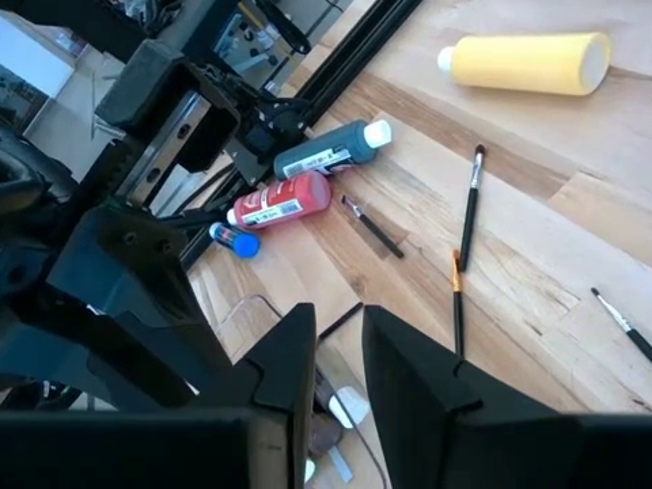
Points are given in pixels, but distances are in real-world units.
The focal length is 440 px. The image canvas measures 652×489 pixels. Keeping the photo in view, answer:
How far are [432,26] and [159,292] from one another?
0.575m

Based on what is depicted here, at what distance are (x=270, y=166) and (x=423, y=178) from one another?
25.5cm

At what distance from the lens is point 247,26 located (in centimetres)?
271.4

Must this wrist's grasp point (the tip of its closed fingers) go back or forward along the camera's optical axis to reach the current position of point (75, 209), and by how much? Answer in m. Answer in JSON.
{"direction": "forward", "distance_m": 0.037}

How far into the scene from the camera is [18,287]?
5.54 inches

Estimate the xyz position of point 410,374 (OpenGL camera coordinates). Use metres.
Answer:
(0.014, -0.021, -0.073)

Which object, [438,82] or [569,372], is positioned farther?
[438,82]

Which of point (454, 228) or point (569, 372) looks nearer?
point (569, 372)

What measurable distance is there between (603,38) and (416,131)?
0.194 meters

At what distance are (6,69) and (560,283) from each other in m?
5.883

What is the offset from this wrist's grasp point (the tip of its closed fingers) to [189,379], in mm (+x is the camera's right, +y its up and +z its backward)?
(-49, -26, -35)

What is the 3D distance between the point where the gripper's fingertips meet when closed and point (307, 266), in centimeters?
41.9

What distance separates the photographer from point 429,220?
44.6cm

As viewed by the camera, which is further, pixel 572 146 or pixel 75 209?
pixel 572 146

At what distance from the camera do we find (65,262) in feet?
0.451

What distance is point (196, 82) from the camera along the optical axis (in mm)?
154

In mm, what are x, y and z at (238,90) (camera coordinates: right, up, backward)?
(-125, 218, -616)

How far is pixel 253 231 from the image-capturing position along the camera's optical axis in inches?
24.80

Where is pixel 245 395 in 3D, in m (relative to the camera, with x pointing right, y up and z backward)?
(-0.011, -0.021, -0.061)

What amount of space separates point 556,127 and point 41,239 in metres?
0.413

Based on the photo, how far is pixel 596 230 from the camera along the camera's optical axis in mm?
344

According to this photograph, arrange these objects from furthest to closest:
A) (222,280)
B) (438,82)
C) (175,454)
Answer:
(222,280) > (438,82) > (175,454)

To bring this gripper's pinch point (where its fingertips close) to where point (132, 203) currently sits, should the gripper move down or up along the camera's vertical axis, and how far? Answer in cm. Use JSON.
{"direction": "up", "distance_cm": 3.4}

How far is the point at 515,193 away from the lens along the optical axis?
0.401 m

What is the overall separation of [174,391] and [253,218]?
0.439 metres

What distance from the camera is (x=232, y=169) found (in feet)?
2.364

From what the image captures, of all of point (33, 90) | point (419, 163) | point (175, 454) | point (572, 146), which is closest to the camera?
point (175, 454)
